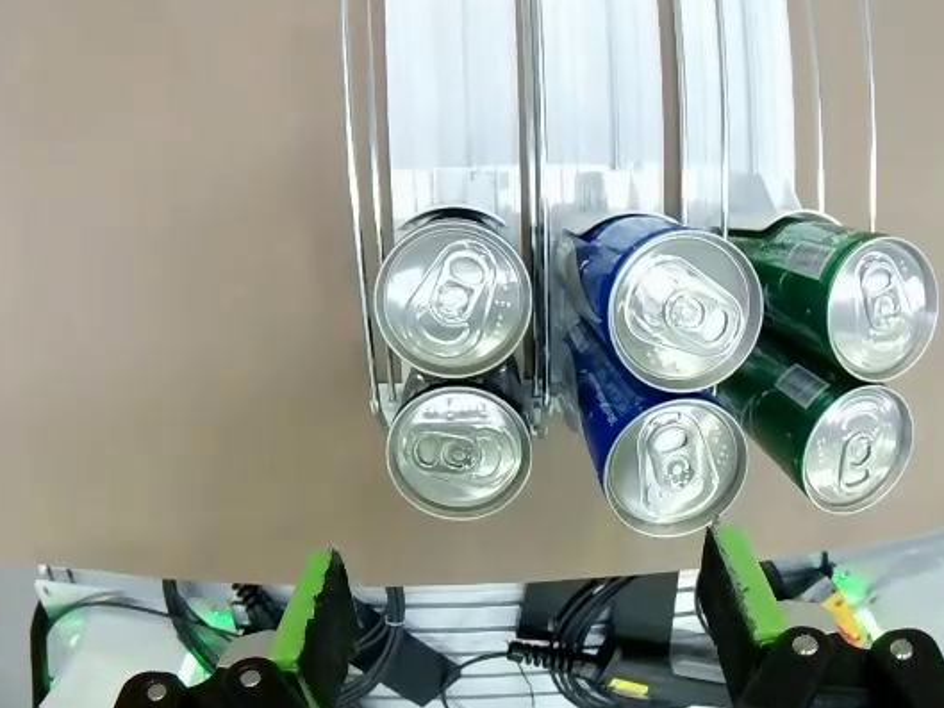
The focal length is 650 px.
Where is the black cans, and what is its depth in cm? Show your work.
Location: (455, 291)
Endpoints: (452, 220), (452, 378)
Size in the image = 378 - 220 = 158 px
Physical size ≈ 5.2 cm
Distance from the camera = focal length × physical size / size in the image = 650 × 5.2 / 158 = 21.4 cm
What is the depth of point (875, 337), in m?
0.19
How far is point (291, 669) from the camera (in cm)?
10.3
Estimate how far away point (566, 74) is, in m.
0.29
